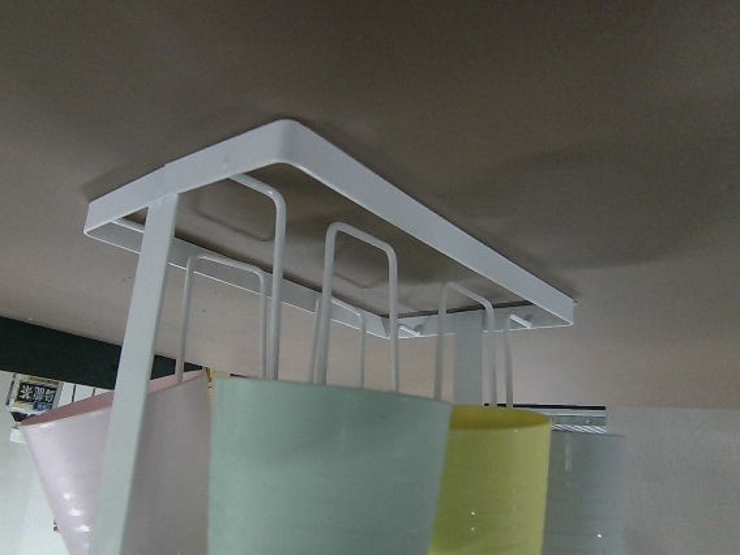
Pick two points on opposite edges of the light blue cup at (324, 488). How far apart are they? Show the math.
Physical size ~ 6.4 cm
Edge pixels: (210, 483), (437, 494)
Apparent size = sqrt((437 - 210)**2 + (494 - 483)**2) = 227 px
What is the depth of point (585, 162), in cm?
19.5
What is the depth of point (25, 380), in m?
0.782
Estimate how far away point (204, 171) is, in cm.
20.7
